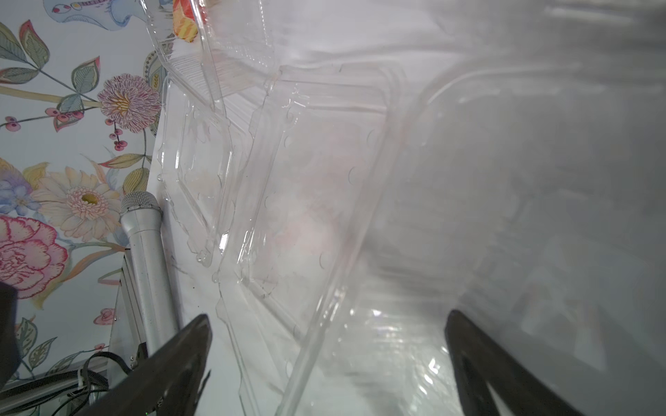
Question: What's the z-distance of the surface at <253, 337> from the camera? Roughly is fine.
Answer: 19cm

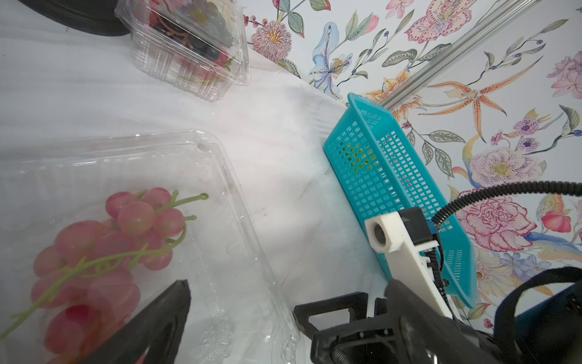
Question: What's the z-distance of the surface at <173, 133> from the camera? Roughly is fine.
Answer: 22cm

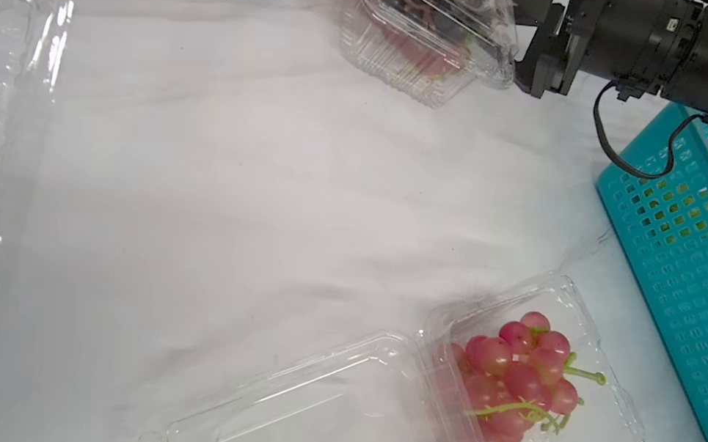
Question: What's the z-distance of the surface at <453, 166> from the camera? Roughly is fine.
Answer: 38cm

